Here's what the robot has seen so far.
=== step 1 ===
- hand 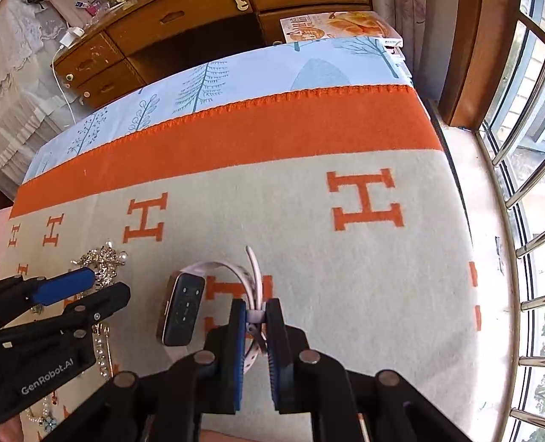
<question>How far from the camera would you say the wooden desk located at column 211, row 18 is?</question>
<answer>about 23.6 inches</answer>
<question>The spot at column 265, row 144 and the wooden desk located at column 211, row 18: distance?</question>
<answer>about 27.9 inches</answer>
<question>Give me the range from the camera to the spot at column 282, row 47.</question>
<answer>about 10.5 inches</answer>
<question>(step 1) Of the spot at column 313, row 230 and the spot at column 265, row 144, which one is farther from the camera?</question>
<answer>the spot at column 265, row 144</answer>
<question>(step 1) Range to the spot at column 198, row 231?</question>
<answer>about 7.3 inches</answer>
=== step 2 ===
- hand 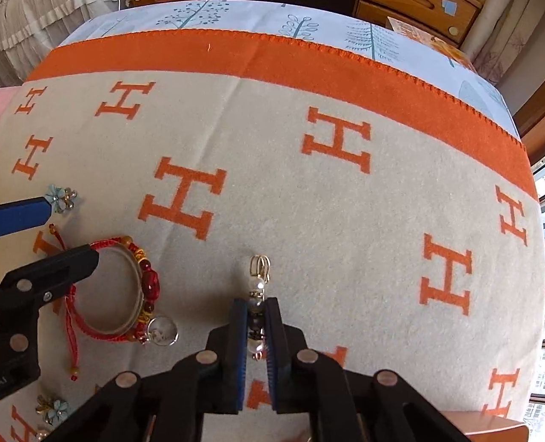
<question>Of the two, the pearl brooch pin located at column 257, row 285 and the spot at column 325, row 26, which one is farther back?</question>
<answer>the spot at column 325, row 26</answer>
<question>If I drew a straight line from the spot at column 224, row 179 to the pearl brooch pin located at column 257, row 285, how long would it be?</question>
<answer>about 2.5 inches</answer>
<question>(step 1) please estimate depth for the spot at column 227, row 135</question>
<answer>about 8.5 inches</answer>
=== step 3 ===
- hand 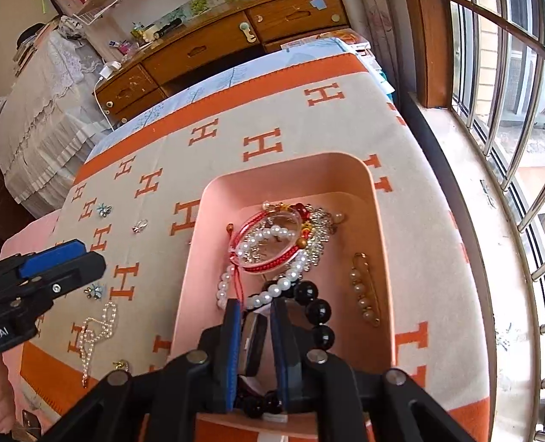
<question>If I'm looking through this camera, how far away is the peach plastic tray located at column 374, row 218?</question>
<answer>about 5.8 inches</answer>
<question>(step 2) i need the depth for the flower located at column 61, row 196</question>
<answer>about 5.1 inches</answer>
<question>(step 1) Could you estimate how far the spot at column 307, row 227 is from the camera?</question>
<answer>about 6.5 inches</answer>
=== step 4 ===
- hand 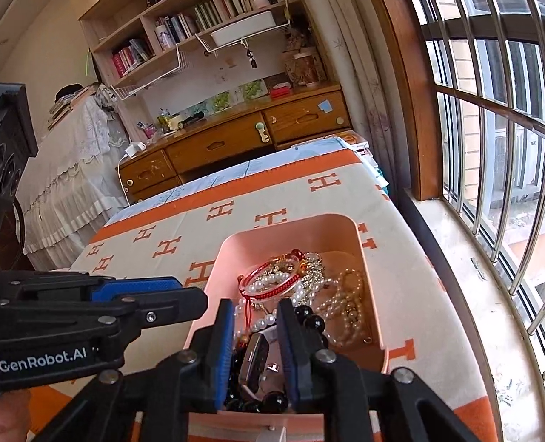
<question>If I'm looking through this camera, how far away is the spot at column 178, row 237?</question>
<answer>about 15.8 inches</answer>
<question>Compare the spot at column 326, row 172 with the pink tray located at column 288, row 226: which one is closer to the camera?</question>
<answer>the pink tray located at column 288, row 226</answer>
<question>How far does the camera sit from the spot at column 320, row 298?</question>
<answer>about 7.8 inches</answer>
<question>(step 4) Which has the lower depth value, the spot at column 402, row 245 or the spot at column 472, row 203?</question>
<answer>the spot at column 402, row 245</answer>
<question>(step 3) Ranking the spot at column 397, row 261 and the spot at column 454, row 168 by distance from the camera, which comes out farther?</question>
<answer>the spot at column 454, row 168</answer>
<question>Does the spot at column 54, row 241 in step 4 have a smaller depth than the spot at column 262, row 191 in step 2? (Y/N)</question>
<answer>N</answer>
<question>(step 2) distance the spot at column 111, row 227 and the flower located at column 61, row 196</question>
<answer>about 1.9 inches</answer>
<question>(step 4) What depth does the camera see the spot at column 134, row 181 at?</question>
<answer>about 48.3 inches</answer>
